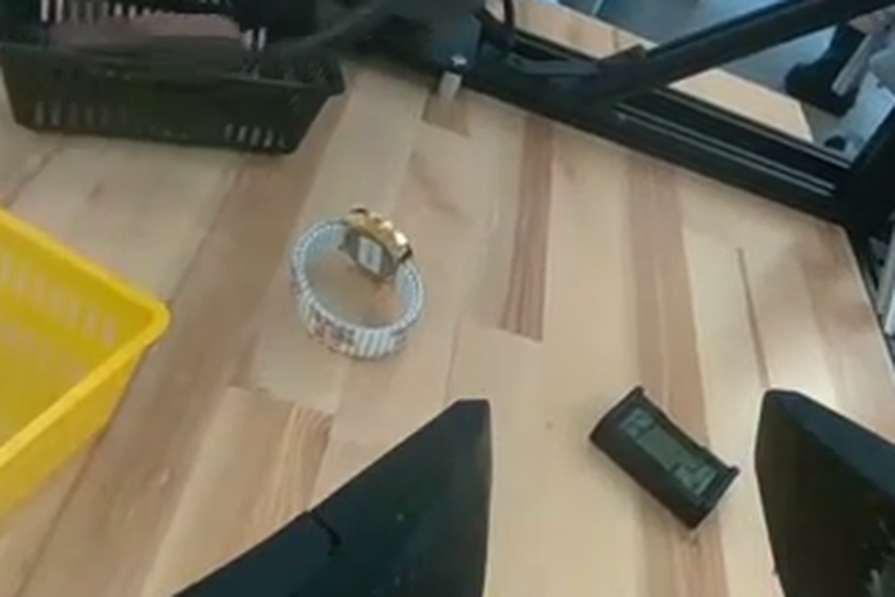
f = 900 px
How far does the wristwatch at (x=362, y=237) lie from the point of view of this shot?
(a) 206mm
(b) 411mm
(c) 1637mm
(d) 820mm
(b)
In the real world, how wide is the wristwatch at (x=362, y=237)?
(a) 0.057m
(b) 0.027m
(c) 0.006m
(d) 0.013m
(a)
